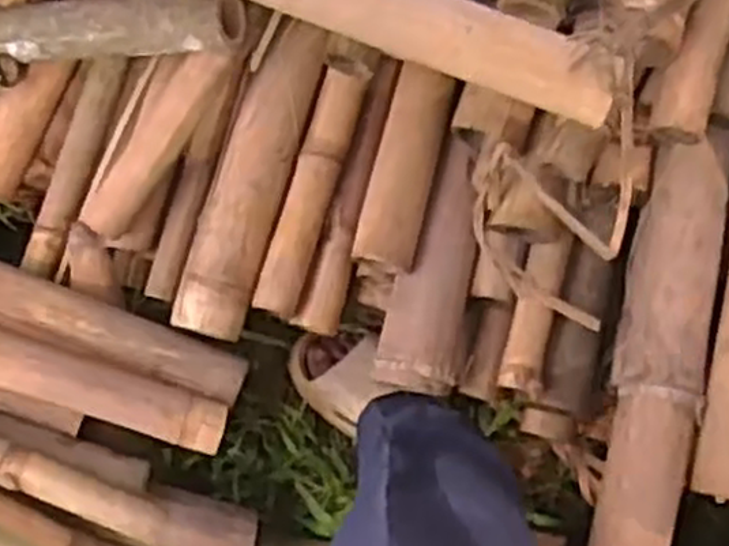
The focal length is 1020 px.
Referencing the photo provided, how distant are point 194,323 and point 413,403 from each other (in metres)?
0.292

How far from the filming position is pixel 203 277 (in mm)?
994

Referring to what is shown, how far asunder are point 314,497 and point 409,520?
1.331ft

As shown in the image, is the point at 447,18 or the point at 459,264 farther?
the point at 459,264

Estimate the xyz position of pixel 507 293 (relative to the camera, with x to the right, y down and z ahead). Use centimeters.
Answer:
(14.0, 2.0, 100.4)

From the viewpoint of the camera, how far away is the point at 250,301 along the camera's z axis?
100.8 centimetres

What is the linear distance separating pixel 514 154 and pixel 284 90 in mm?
241

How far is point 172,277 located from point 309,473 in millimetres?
288

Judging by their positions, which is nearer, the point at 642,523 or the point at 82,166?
the point at 642,523

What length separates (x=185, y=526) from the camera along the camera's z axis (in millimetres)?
1043

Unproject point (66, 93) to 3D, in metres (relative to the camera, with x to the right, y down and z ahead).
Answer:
(-0.331, -0.199, 1.112)

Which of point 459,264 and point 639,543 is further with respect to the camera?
point 459,264

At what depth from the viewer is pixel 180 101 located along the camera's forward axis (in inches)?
39.47

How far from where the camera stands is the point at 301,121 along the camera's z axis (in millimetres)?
1020

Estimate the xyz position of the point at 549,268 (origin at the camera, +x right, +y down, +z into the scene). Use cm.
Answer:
(18.1, -0.4, 100.3)

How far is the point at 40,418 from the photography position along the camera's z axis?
1032 mm

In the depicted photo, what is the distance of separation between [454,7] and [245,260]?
1.350 feet

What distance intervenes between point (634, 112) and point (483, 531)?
1.298 feet

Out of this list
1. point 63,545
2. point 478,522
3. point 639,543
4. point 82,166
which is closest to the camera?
point 478,522

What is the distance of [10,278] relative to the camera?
1023 millimetres

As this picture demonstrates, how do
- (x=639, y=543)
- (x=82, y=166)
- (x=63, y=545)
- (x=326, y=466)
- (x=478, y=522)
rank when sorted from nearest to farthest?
(x=478, y=522) → (x=639, y=543) → (x=63, y=545) → (x=82, y=166) → (x=326, y=466)

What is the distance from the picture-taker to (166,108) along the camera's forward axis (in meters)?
1.020

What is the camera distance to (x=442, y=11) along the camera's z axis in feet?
2.211
